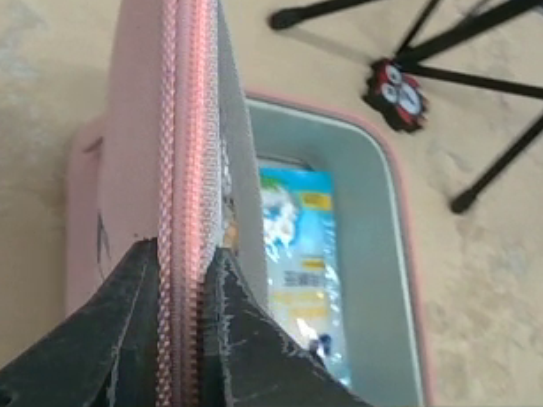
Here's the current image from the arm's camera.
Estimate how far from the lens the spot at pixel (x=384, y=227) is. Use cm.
50.5cm

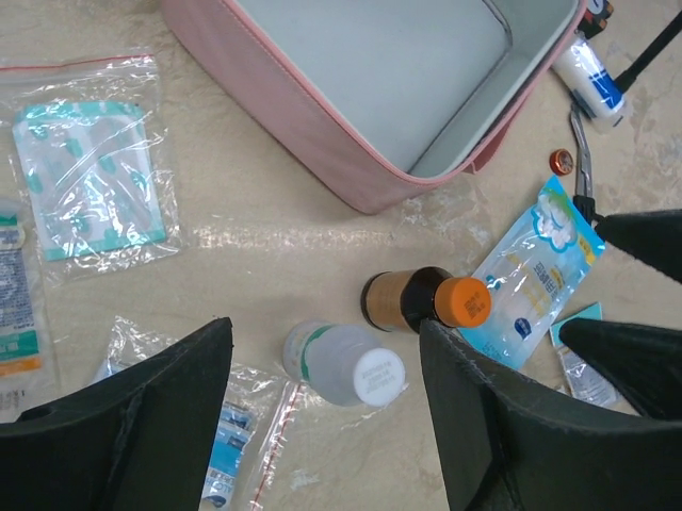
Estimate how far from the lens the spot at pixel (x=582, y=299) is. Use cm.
40.4cm

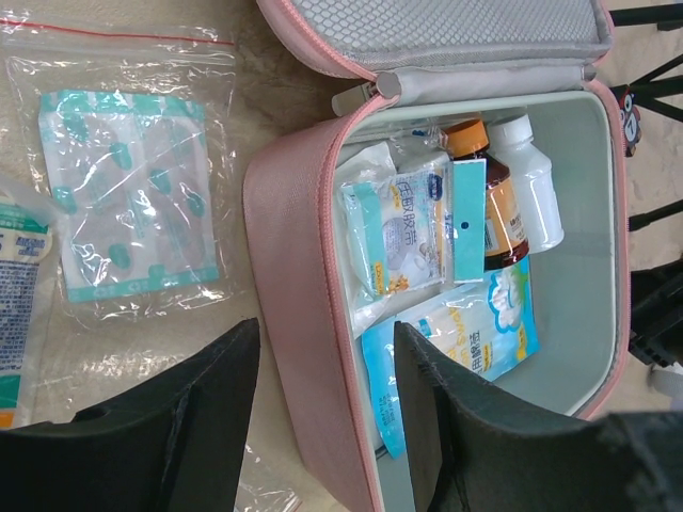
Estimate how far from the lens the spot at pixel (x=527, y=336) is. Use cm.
35.4cm

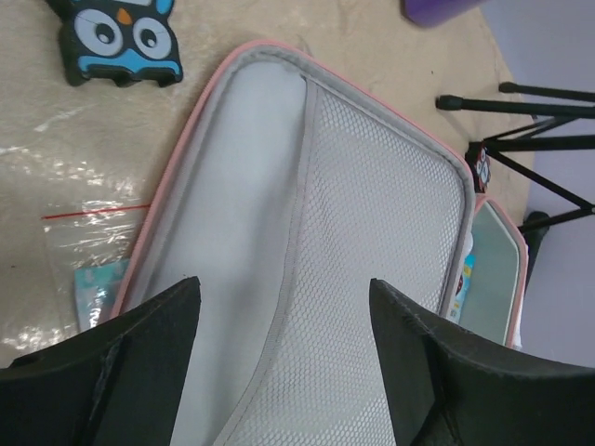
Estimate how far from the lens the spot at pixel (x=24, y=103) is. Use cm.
14.7cm

